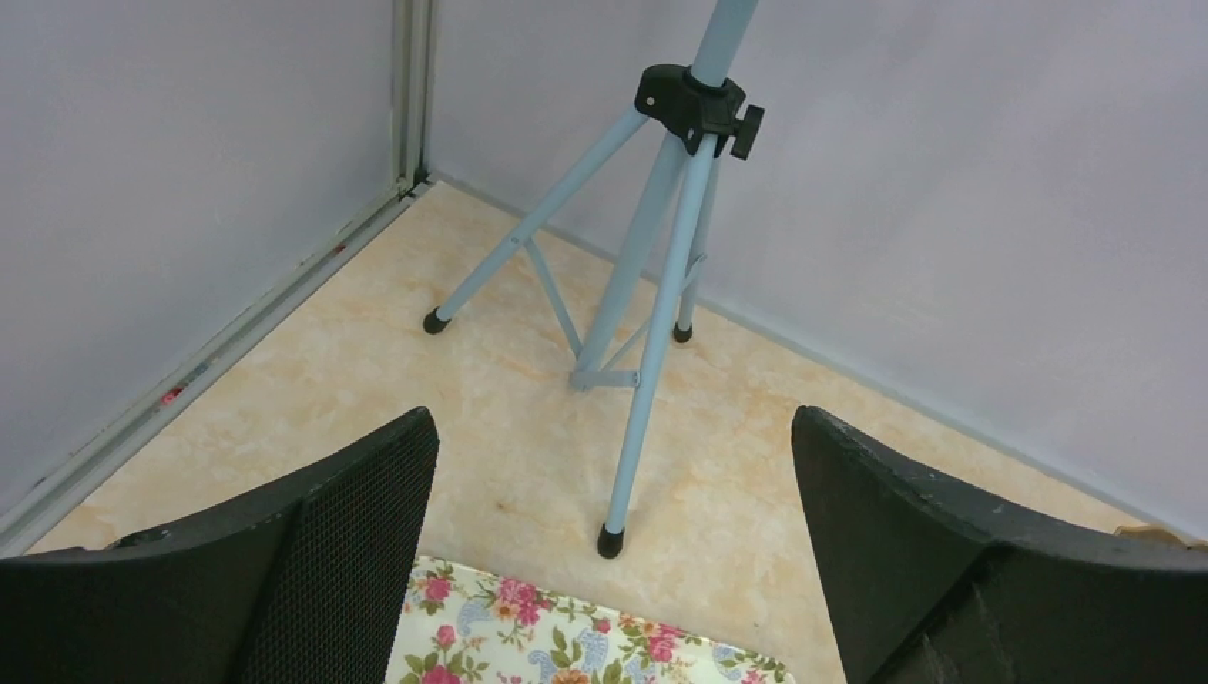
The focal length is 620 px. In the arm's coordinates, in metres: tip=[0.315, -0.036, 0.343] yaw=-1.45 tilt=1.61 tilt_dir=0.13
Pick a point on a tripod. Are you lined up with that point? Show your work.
Tripod: pixel (690, 99)
Spot straight below the gripper: below the picture
Gap right in the picture ≈ 0.048 m
Gap up in the picture ≈ 0.227 m
Picture right, in the arm's axes = (cos(yaw), sin(yaw)) = (cos(-1.45), sin(-1.45)) = (0.121, -0.993)
Picture up, in the arm's axes = (-sin(yaw), cos(yaw)) = (0.993, 0.121)
Move = gap right * picture right + gap up * picture up = 0.048 * (0.121, -0.993) + 0.227 * (0.993, 0.121) = (0.231, -0.020) m
Target = tip + move = (0.315, -0.036) + (0.231, -0.020) = (0.546, -0.056) m
Length of the move = sqrt(0.231^2 + (-0.020)^2) = 0.232 m
Lined up (within 0.02 m)? 0.232 >= 0.02, so no
